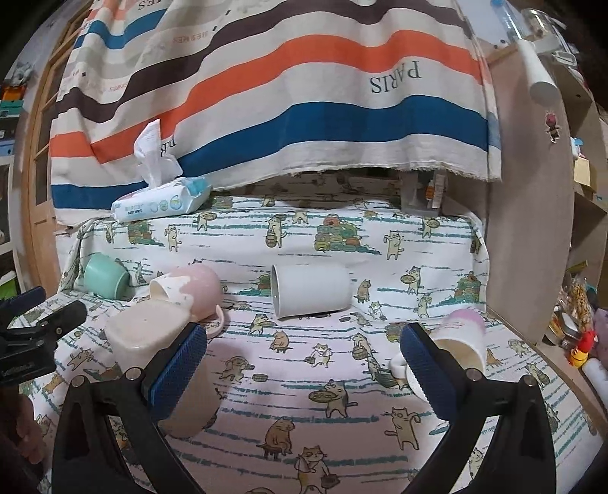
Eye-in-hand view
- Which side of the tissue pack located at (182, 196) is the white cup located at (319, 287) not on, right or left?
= left
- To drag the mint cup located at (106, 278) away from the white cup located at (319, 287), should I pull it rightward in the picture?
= no
